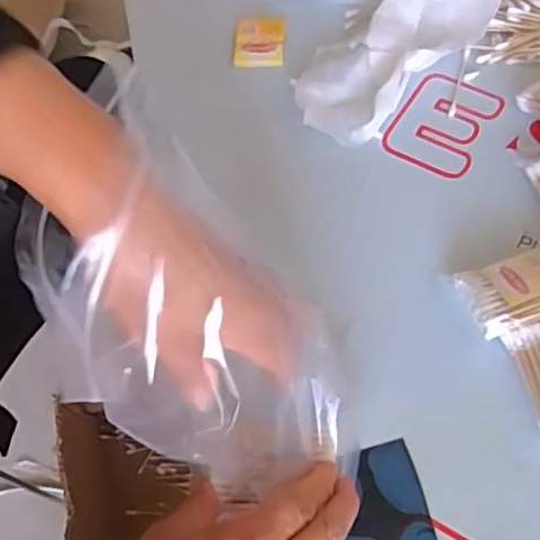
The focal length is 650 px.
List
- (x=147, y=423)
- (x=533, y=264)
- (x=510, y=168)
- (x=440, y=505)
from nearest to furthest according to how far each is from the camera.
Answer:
(x=147, y=423) → (x=440, y=505) → (x=533, y=264) → (x=510, y=168)

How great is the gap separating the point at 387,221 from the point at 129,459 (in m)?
0.53

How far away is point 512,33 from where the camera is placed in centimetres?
52.7

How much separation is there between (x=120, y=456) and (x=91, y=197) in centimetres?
64.6

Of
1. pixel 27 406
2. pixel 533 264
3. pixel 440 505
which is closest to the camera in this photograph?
pixel 440 505

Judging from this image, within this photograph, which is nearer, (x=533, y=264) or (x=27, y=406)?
(x=533, y=264)

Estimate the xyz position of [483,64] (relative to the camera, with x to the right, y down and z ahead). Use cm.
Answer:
(17.2, -16.4, 52.2)

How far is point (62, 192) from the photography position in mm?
254

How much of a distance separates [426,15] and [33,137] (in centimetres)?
38.1

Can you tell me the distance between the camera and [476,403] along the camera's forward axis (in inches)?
15.20

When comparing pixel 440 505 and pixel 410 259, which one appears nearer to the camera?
pixel 440 505

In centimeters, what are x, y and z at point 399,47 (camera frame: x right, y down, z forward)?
(10.1, -17.2, 51.3)

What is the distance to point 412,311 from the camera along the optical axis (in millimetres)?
420

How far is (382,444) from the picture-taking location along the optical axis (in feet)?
1.26

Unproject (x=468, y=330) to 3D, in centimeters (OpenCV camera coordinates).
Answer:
(12.7, 3.9, 40.3)

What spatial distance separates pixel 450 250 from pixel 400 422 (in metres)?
0.13

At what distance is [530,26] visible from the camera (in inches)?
20.55

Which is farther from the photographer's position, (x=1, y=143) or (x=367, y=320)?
(x=367, y=320)

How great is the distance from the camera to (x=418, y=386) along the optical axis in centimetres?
39.5

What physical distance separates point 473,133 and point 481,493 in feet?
0.89

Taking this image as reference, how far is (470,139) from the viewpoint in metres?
0.49

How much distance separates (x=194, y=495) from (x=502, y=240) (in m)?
0.26

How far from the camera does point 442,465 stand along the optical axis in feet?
1.23
